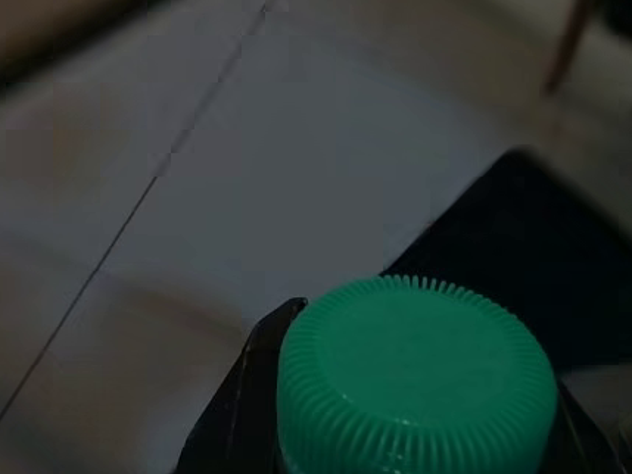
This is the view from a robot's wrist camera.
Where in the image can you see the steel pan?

Not found

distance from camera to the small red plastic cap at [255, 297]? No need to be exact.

Not found

Locate the green cap and estimate the distance from the camera (metres).

[411, 408], 0.06 m

